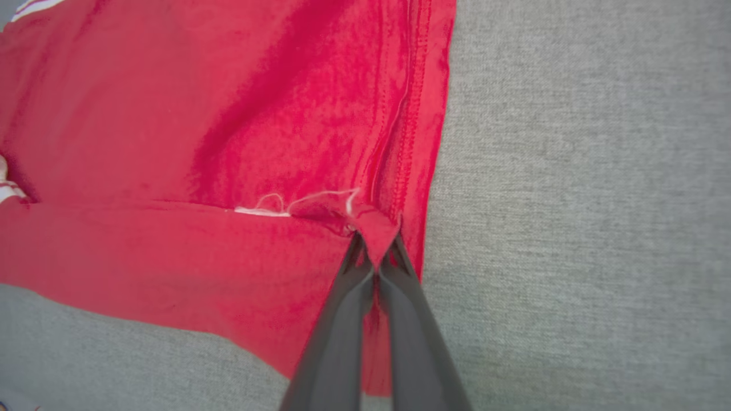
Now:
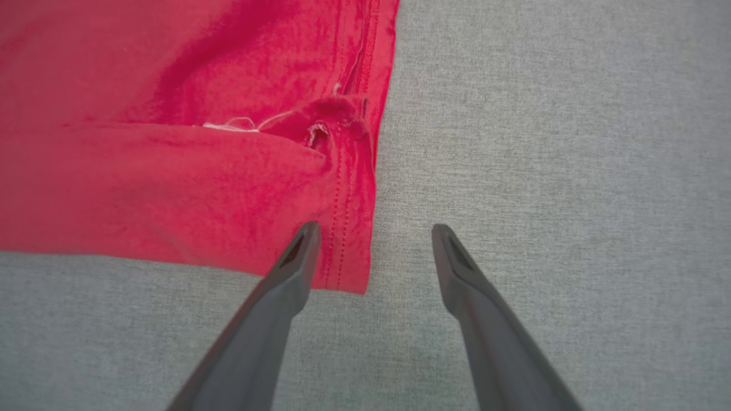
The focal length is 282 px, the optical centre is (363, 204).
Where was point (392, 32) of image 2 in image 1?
[444, 65]
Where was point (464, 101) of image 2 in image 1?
[542, 153]
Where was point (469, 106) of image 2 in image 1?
[549, 159]
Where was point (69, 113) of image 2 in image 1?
[127, 179]
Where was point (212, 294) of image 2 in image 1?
[256, 368]
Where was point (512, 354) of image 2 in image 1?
on the gripper
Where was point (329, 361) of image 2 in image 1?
out of view
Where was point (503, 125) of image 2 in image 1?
[600, 184]
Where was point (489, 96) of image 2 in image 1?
[579, 143]
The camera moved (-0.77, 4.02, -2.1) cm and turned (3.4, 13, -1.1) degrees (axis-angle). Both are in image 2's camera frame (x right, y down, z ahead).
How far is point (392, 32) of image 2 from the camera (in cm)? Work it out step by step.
Same point in image 1: (444, 65)
Lens distortion: small
With the camera's turn undone = (444, 65) rotated by (-3.4, -13, 1.1) degrees = (379, 91)
Shift in y = 91 - 32 = 59 px
Pixels from centre = 91 - 204 = -113 px
Depth = (focal length × move down - pixels from centre × move ahead) / shift = (282 × 4.02 - (-113) × (-2.1)) / 59 = (1133.64 - 237.3) / 59 = 896.34 / 59 = 15.2 cm
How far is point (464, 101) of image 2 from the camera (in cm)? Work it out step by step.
Same point in image 1: (542, 153)
Lens distortion: small
With the camera's turn undone = (542, 153) rotated by (-3.4, -13, 1.1) degrees = (462, 177)
Shift in y = 177 - 101 = 76 px
Pixels from centre = 177 - 204 = -27 px
Depth = (focal length × move down - pixels from centre × move ahead) / shift = (282 × 4.02 - (-27) × (-2.1)) / 76 = (1133.64 - 56.7) / 76 = 1076.94 / 76 = 14.2 cm
